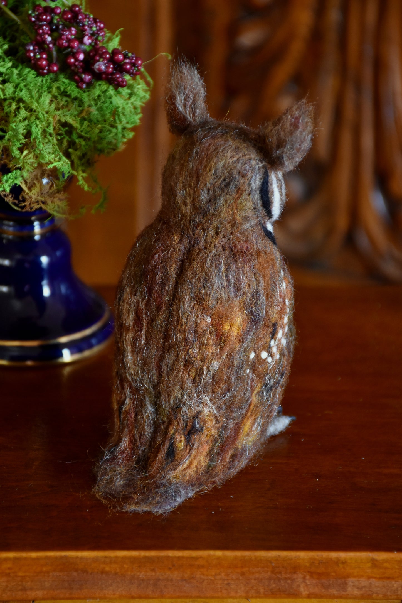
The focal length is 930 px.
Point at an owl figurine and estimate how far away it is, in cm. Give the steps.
Pixel: (204, 310)
Edge pixels: (167, 509), (236, 126)
Span in the image = √((236 - 167)² + (509 - 126)²) = 389 px
Actual span ≈ 15.3 cm
Distance from the camera = focal length · actual span / span in the image = 930 · 15.3 / 389 = 36.6 cm
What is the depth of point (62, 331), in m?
0.48
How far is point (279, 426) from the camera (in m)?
0.42
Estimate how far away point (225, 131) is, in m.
0.37
